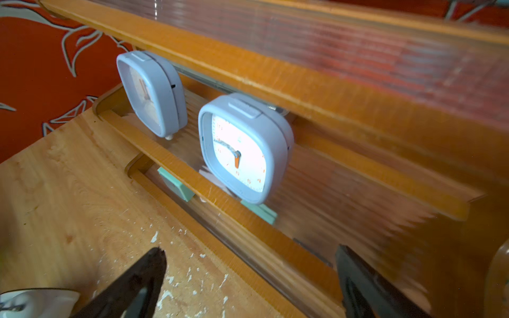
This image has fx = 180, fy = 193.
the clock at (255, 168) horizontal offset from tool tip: right: 5 millimeters
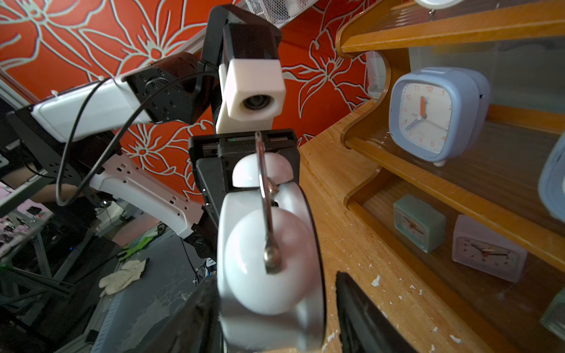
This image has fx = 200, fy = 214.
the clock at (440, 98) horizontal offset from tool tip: right: 166 millimeters
